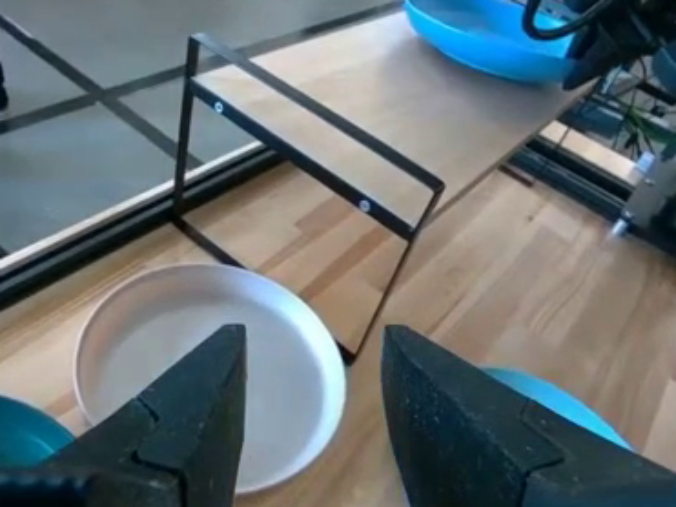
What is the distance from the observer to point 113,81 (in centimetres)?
230.6

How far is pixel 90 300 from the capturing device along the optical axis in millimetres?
432

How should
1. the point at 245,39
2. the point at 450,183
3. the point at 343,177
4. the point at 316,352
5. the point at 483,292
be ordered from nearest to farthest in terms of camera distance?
the point at 343,177
the point at 450,183
the point at 316,352
the point at 483,292
the point at 245,39

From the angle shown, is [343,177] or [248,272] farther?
[248,272]

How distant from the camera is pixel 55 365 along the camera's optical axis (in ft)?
1.26

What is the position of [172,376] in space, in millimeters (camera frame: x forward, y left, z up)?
(80, 23, -17)

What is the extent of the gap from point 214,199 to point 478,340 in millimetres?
271

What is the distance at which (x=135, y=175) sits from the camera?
1.91 meters

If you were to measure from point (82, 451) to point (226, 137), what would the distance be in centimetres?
213.9

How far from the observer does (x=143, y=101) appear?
225.1 centimetres

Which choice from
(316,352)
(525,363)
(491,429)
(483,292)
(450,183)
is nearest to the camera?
(491,429)

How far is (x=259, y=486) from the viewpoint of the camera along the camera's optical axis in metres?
0.35

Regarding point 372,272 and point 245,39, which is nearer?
point 372,272

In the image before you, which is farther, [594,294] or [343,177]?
[594,294]

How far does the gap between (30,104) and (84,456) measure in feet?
7.69

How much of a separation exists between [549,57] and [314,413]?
348 millimetres

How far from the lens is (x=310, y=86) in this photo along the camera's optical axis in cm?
45.6

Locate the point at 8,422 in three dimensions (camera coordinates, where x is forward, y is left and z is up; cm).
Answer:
(32.7, 19.5, -10.0)

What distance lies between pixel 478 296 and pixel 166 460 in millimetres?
527

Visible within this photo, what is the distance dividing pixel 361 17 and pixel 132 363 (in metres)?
3.44

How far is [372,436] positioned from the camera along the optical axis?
16.56 inches

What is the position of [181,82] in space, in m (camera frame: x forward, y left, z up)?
(2.434, 0.666, 0.723)

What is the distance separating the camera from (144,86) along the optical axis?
2336mm
